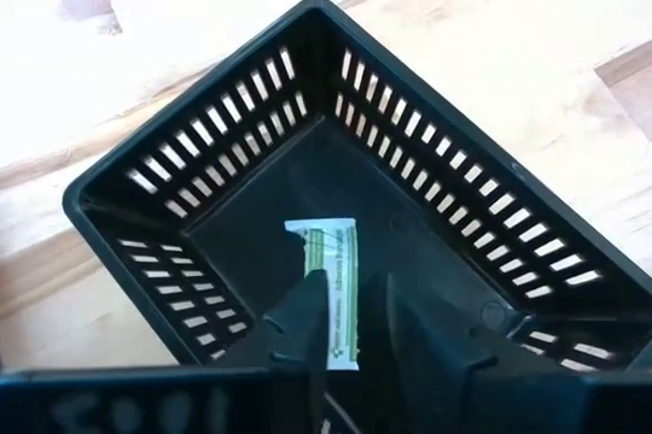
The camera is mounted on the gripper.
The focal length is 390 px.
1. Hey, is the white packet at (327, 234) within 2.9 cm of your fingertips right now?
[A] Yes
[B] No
[B]
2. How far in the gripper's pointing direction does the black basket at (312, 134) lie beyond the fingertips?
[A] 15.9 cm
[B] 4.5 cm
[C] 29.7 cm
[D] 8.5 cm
[D]
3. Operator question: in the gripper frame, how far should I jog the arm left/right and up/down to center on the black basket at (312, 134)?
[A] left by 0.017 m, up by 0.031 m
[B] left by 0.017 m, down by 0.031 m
[A]
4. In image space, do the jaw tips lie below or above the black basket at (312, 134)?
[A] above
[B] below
[B]
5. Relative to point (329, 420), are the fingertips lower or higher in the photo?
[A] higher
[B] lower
[A]
